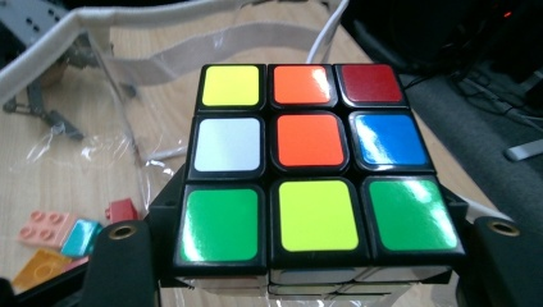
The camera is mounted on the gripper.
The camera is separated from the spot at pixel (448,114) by 148.9 cm.
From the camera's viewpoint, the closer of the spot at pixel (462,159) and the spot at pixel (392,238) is the spot at pixel (392,238).
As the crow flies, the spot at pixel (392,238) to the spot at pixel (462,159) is 154.3 cm.
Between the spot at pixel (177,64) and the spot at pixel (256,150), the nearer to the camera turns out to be the spot at pixel (256,150).
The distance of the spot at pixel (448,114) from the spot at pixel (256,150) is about 172.1 cm.
